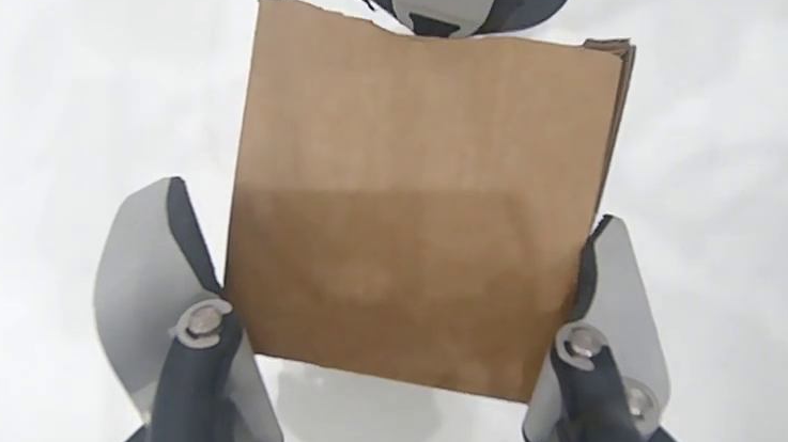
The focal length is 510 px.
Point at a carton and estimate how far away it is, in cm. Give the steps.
Pixel: (433, 144)
Endpoints: (236, 174), (591, 224)
Size in the image = √((591 − 236)² + (224 − 174)²) = 359 px
True size ≈ 7.7 cm
Distance from the camera = focal length × true size / size in the image = 510 × 7.7 / 359 = 10.9 cm
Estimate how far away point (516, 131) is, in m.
0.108
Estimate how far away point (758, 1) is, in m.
0.222
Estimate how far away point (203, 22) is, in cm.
21.8
